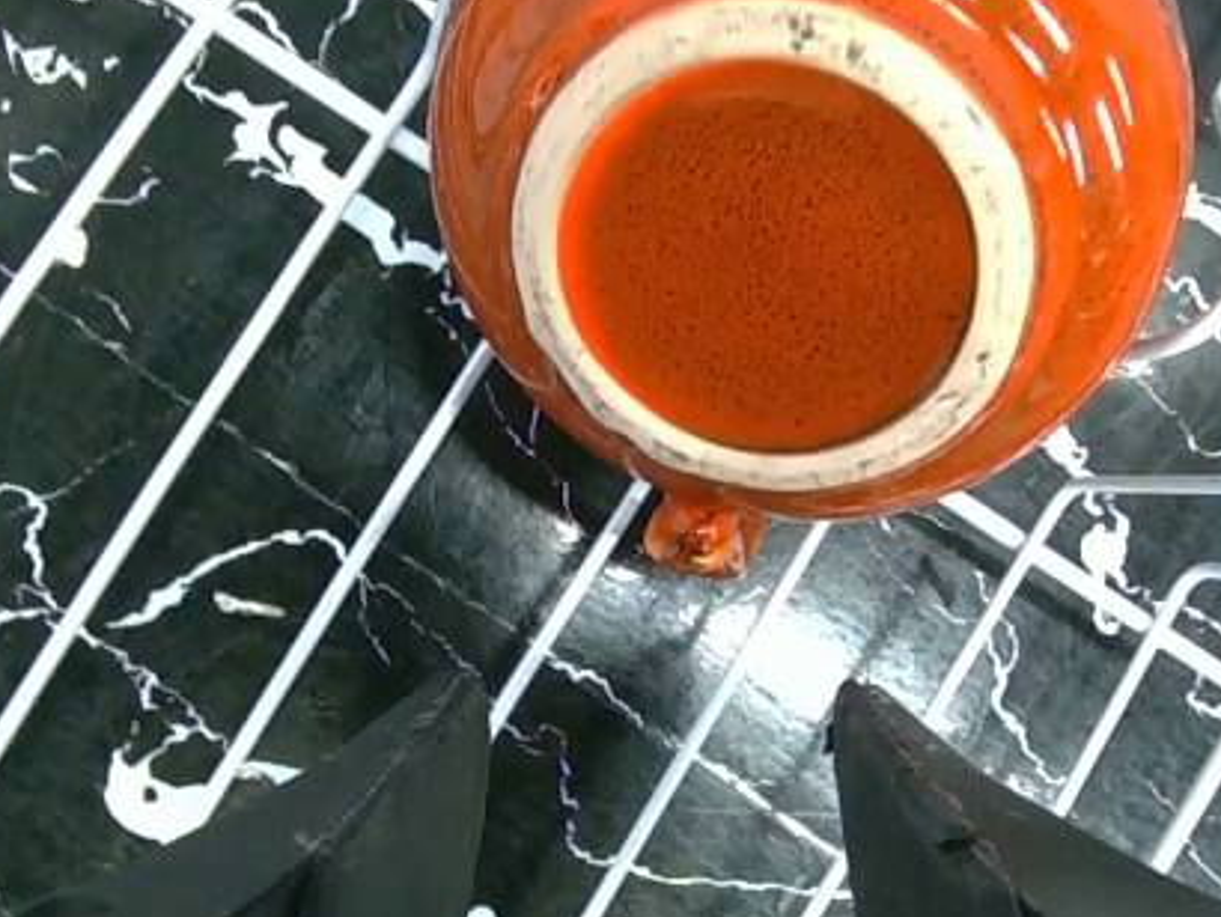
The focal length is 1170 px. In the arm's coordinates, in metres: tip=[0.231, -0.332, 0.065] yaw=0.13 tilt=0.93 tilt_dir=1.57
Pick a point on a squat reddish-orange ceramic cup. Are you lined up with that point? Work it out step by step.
Squat reddish-orange ceramic cup: pixel (811, 123)
Where the gripper would land if lowered vertically: (614, 690)
Offset right in the picture ≈ 0.003 m
Offset up in the picture ≈ 0.057 m
Picture right, in the arm's axes = (cos(yaw), sin(yaw)) = (cos(0.13), sin(0.13)) = (0.992, 0.130)
Picture up, in the arm's axes = (-sin(yaw), cos(yaw)) = (-0.130, 0.992)
Move = offset right * picture right + offset up * picture up = 0.003 * (0.992, 0.130) + 0.057 * (-0.130, 0.992) = (-0.004, 0.057) m
Goal = tip + move = (0.231, -0.332) + (-0.004, 0.057) = (0.227, -0.275) m
Distance to move = sqrt((-0.004)^2 + 0.057^2) = 0.057 m
Lined up (within 0.02 m)? 0.057 >= 0.02, so no
